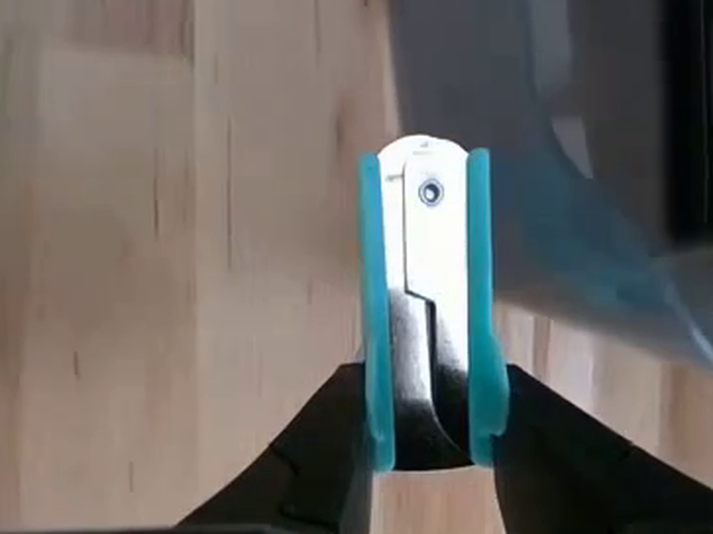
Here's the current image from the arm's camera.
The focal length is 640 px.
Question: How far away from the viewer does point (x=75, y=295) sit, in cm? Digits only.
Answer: 13.5

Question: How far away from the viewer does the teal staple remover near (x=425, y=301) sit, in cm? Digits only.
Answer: 10.5

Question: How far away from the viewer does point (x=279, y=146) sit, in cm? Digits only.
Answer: 14.9

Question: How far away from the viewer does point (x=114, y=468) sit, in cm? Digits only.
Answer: 13.8

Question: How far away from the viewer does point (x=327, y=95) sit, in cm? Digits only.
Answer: 15.3

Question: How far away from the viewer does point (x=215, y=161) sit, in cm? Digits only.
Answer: 14.4

